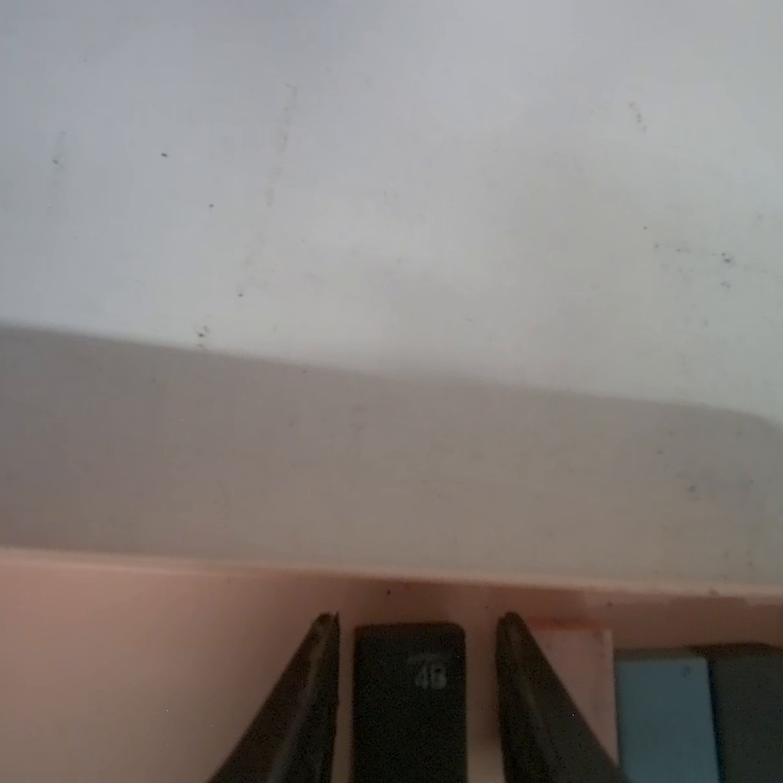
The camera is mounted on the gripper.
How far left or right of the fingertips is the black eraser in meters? Left: 0.002m
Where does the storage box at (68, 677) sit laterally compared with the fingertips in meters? Left: 0.073m
